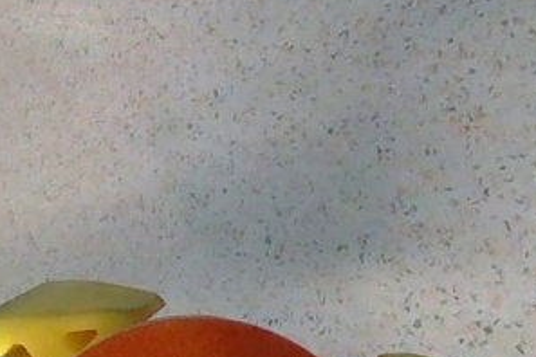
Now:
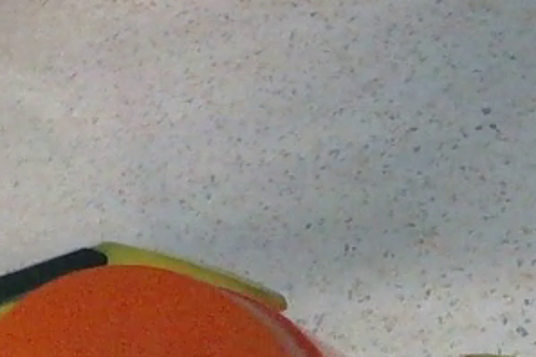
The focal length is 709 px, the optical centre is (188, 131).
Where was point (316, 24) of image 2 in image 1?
out of view
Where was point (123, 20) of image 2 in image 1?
out of view
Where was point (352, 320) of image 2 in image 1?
[401, 237]
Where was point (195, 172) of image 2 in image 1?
[197, 88]
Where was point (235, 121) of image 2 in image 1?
[227, 19]
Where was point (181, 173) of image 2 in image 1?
[183, 93]
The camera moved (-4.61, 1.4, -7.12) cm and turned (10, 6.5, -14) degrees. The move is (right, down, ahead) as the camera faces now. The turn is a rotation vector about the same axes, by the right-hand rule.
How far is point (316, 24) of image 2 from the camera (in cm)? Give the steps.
In image 1: out of view, so can't triangulate
Estimated depth ≈ 43.8 cm
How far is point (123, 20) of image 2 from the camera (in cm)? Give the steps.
In image 1: out of view, so can't triangulate
Estimated depth ≈ 57.2 cm
